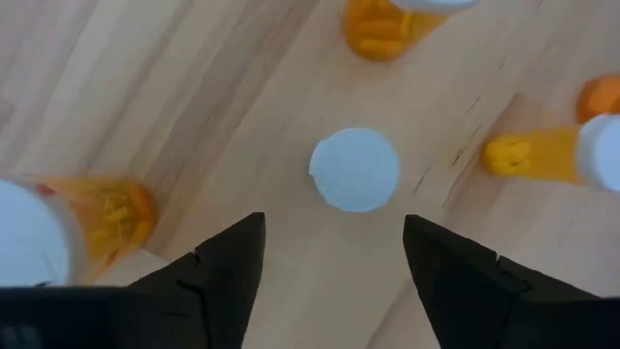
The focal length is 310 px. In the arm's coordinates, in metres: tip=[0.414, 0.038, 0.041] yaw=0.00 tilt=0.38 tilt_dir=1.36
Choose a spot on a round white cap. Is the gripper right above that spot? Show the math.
Round white cap: pixel (35, 251)
Where the gripper would land: (324, 216)
Offset right in the picture ≈ -0.089 m
Offset up in the picture ≈ -0.002 m
Picture right, in the arm's axes = (cos(yaw), sin(yaw)) = (cos(0.00), sin(0.00)) = (1.000, 0.000)
Picture up, in the arm's axes = (-sin(yaw), cos(yaw)) = (0.000, 1.000)
Move = offset right * picture right + offset up * picture up = -0.089 * (1.000, 0.000) + (-0.002) * (0.000, 1.000) = (-0.089, -0.002) m
New position = tip + move = (0.414, 0.038) + (-0.089, -0.002) = (0.325, 0.036) m
Length of the move = sqrt((-0.089)^2 + (-0.002)^2) = 0.089 m
Lined up (within 0.02 m)? 0.089 >= 0.02, so no
